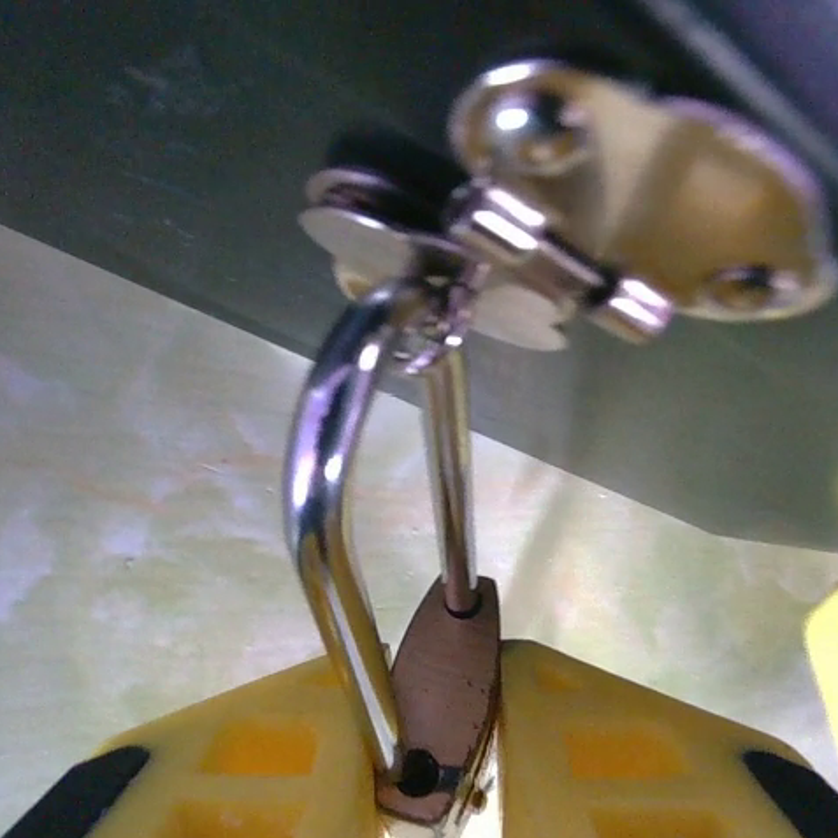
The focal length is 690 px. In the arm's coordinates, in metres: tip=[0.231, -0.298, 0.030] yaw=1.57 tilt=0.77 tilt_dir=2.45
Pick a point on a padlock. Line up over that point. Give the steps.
Padlock: at (450, 659)
Where the gripper would land: (377, 609)
Gap right in the picture ≈ -0.008 m, ignoring height (the point only appears right of the landing spot because of the viewpoint)
Gap up in the picture ≈ 0.002 m
Picture right, in the arm's axes = (cos(yaw), sin(yaw)) = (cos(1.57), sin(1.57)) = (0.001, 1.000)
Picture up, in the arm's axes = (-sin(yaw), cos(yaw)) = (-1.000, 0.001)
Move = gap right × picture right + gap up × picture up = -0.008 × (0.001, 1.000) + 0.002 × (-1.000, 0.001) = (-0.002, -0.008) m
New position = tip + move = (0.231, -0.298) + (-0.002, -0.008) = (0.229, -0.306) m
Length of the move = √((-0.002)² + (-0.008)²) = 0.008 m
Lined up already (within 0.02 m)? 0.008 < 0.02, so yes
